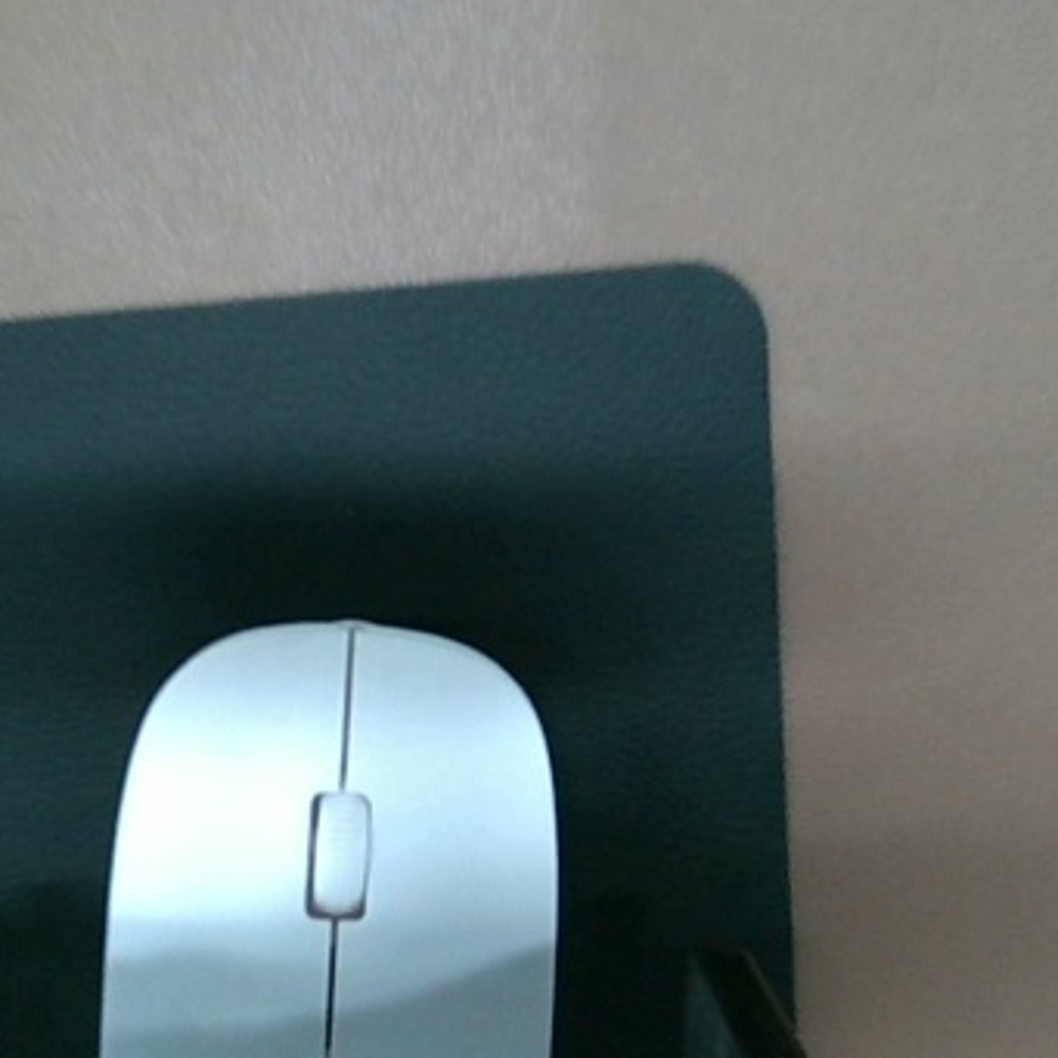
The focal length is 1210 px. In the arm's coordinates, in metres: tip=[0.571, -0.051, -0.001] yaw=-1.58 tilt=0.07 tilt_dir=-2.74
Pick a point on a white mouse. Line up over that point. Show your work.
White mouse: at (330, 978)
Where the gripper would land: (334, 976)
Offset right in the image ≈ 0.001 m
Offset up in the image ≈ 0.009 m
Image right, in the arm's axes = (cos(yaw), sin(yaw)) = (cos(-1.58), sin(-1.58)) = (-0.009, -1.000)
Image up, in the arm's axes = (-sin(yaw), cos(yaw)) = (1.000, -0.009)
Move = offset right · image right + offset up · image up = 0.001 · (-0.009, -1.000) + 0.009 · (1.000, -0.009) = (0.009, -0.001) m
Goal = tip + move = (0.571, -0.051) + (0.009, -0.001) = (0.580, -0.052) m
Distance to move = √(0.009² + (-0.001)²) = 0.009 m
Already lined up (within 0.02 m)? 0.009 < 0.02, so yes
